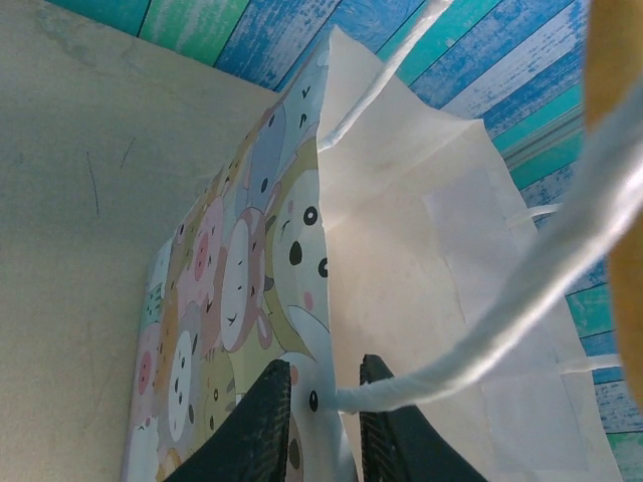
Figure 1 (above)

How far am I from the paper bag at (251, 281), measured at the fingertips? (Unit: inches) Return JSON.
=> {"value_in": 2.1}
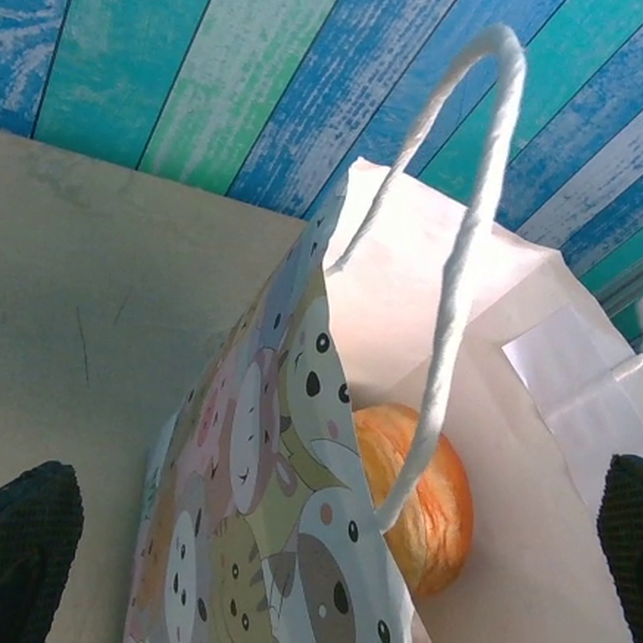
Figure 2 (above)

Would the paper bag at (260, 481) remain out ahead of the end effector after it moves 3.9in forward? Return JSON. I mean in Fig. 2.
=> {"value": false}
